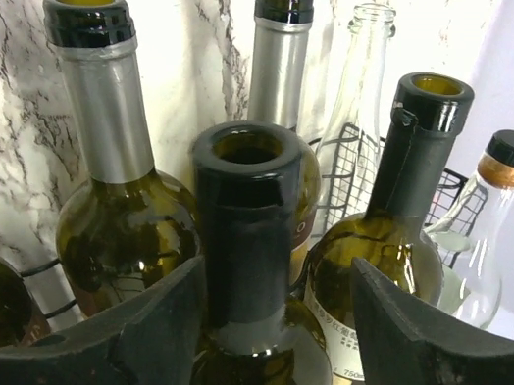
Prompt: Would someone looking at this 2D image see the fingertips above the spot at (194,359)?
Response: Yes.

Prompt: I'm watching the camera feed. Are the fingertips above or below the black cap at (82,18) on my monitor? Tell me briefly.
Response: In the camera image, the fingertips are below the black cap at (82,18).

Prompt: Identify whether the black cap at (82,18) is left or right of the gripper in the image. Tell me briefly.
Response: Looks like left.

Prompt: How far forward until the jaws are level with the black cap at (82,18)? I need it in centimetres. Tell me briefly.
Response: 4.7 cm along the approach axis.

